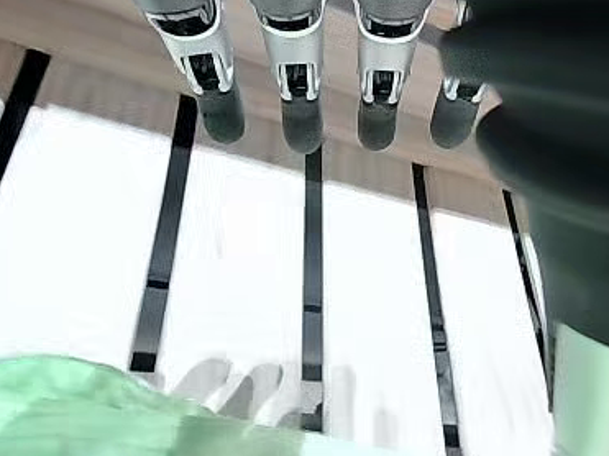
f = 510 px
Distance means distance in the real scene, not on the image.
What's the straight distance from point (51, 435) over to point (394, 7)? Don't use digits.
Eighteen centimetres.
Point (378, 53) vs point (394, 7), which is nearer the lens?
Point (394, 7).
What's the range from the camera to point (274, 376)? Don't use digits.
Twenty-four centimetres.
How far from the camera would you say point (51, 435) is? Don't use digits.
Nineteen centimetres.
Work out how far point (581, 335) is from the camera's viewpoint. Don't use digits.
Six centimetres.
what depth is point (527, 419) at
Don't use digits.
Twenty-eight centimetres.
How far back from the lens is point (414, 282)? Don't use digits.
Thirty centimetres.
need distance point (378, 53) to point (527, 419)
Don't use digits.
Twenty-three centimetres.
